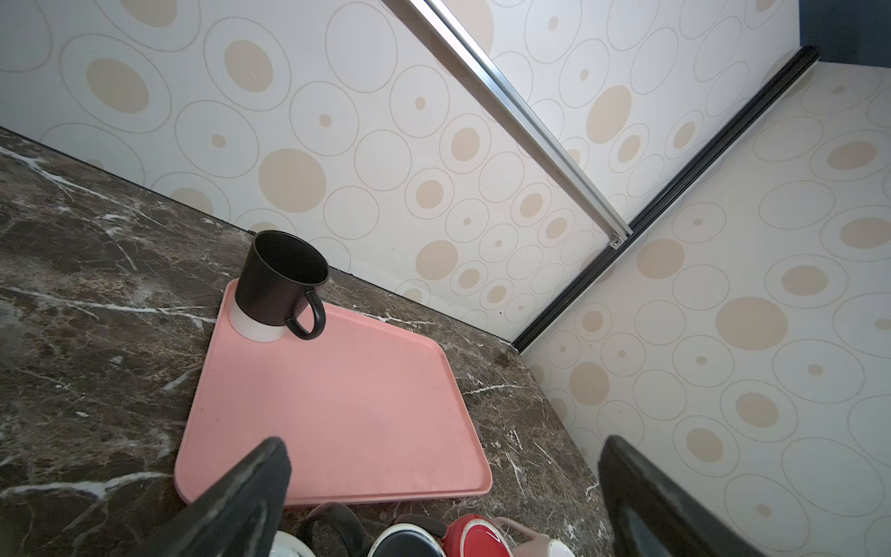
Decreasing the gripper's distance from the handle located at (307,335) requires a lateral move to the left.
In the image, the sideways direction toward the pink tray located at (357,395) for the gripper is left.
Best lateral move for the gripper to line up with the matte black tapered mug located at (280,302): left.
